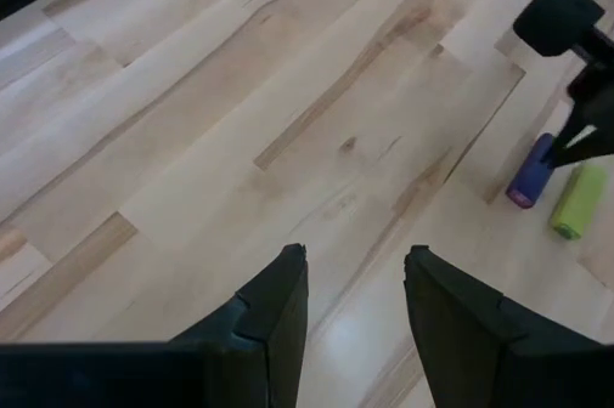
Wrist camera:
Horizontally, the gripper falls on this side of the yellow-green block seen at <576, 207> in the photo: left
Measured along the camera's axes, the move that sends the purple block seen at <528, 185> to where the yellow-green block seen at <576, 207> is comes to 0.04 metres to the right, 0.02 metres down and 0.00 metres forward.
